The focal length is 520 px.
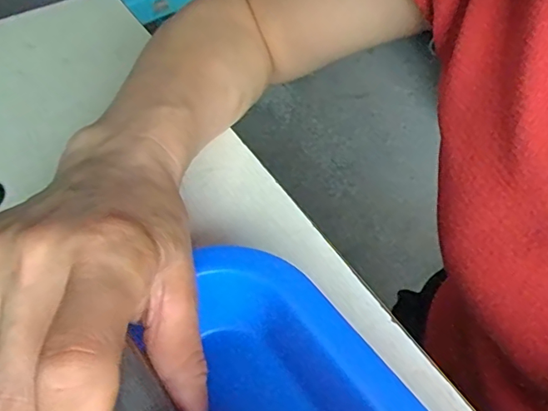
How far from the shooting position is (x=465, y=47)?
231 millimetres

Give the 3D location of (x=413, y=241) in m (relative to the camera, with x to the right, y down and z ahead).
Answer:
(0.308, 0.080, 1.154)

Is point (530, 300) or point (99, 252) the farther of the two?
point (530, 300)

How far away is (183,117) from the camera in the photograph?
0.829ft

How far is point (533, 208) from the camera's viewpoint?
0.206 metres

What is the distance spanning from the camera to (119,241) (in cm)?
15.7

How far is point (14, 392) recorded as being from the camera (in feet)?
0.477

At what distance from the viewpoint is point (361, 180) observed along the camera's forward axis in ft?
4.310

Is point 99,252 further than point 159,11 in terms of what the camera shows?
No

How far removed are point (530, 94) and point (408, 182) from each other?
112.2 cm

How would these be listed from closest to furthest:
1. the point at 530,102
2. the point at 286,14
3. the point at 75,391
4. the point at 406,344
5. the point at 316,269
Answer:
the point at 75,391
the point at 530,102
the point at 406,344
the point at 316,269
the point at 286,14

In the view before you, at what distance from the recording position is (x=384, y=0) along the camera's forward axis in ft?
0.924

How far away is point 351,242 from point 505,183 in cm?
95.5

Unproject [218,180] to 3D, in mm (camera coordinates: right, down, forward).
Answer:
(-33, -15, 307)

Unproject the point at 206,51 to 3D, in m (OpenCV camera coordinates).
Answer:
(-0.040, -0.093, 0.312)

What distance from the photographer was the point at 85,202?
0.174 meters

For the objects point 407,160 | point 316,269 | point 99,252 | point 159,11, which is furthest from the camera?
point 407,160

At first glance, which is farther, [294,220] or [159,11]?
[159,11]

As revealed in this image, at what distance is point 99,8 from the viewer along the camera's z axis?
483 mm

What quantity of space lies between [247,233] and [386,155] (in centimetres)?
115.3

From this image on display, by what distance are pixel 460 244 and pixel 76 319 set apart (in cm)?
17.2

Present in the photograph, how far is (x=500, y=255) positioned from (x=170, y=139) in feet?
0.500

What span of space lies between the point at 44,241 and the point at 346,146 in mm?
1303
